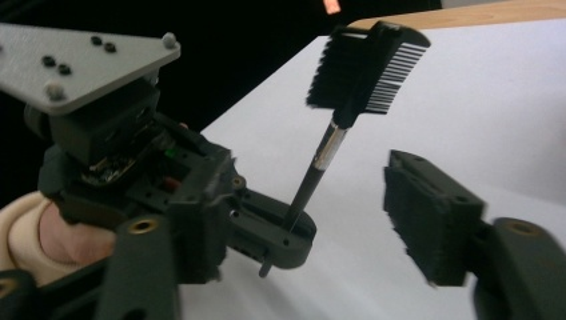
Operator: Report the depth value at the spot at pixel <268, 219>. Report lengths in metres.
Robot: 0.151 m
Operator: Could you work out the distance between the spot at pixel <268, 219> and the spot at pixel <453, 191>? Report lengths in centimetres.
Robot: 9.5 cm
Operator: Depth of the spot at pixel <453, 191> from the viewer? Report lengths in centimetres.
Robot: 7.5 cm
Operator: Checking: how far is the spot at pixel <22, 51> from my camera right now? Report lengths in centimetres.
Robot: 12.0 cm
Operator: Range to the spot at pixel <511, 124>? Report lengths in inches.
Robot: 8.8 in
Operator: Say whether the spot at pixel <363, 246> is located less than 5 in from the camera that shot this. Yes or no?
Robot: no
